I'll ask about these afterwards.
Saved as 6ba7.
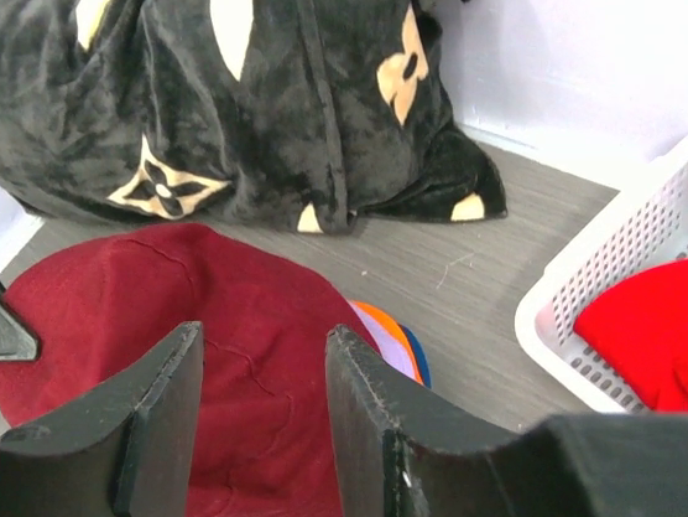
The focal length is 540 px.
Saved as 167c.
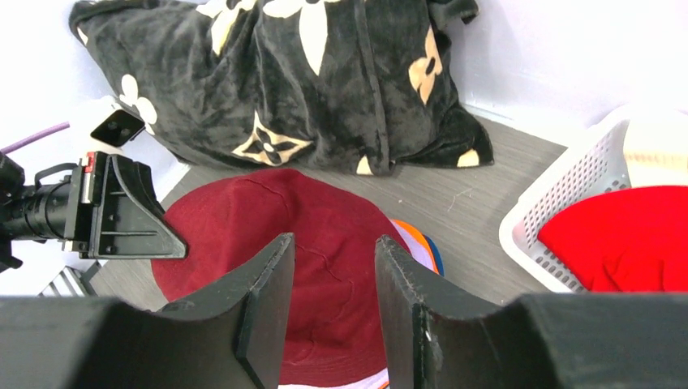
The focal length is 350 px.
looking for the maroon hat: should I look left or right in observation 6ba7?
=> Left.
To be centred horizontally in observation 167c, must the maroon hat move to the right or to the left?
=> Right.
